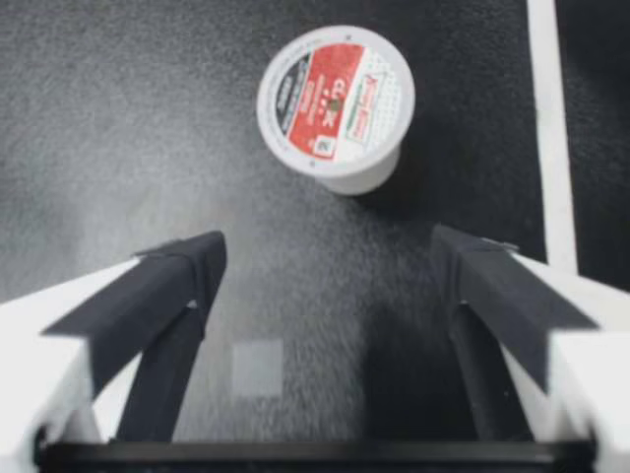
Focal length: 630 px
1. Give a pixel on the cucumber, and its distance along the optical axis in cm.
Not found.
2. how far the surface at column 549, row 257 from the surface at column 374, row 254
5.9 centimetres.
